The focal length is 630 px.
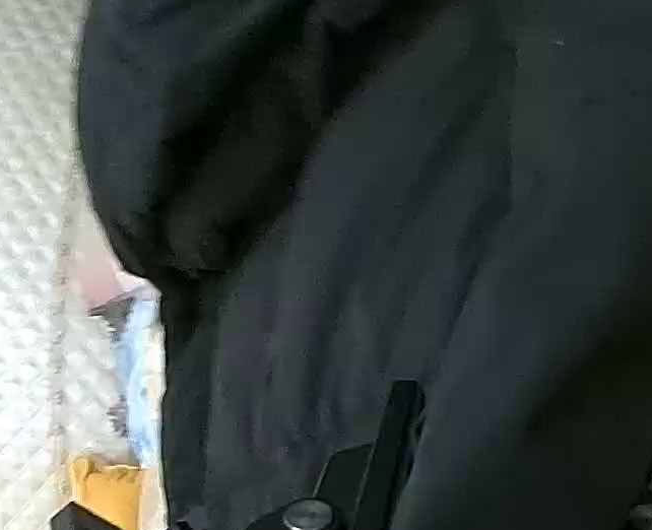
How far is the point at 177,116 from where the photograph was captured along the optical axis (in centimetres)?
31.4

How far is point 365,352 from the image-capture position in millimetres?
240

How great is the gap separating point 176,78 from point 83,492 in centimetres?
91.2

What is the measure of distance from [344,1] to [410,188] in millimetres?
90

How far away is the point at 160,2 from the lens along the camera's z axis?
0.29m

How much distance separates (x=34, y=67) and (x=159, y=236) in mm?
1022

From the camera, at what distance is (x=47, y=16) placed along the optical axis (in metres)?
1.26

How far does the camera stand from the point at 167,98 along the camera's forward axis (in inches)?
12.13

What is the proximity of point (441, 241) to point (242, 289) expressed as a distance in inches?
8.97

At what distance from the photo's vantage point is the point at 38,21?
4.092ft

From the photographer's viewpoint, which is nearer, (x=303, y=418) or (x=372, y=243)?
(x=372, y=243)

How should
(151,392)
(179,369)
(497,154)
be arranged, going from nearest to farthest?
1. (497,154)
2. (179,369)
3. (151,392)

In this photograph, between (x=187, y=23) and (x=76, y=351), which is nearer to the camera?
(x=187, y=23)

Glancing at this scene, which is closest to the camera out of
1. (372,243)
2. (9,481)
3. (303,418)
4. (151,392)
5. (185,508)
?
(372,243)

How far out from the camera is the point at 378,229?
24.8cm

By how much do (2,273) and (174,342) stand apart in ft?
2.44

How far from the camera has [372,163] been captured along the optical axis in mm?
262

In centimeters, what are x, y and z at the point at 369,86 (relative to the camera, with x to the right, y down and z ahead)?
(1.8, -8.1, 27.9)

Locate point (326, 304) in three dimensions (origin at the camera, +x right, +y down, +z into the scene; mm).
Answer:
(0, 17, 274)

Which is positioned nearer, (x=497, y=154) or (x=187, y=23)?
(x=497, y=154)

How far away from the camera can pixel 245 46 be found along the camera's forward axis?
0.939 feet

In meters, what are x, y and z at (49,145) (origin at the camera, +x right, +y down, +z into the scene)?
(-0.589, -0.234, 1.206)

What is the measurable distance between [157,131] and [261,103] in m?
0.06
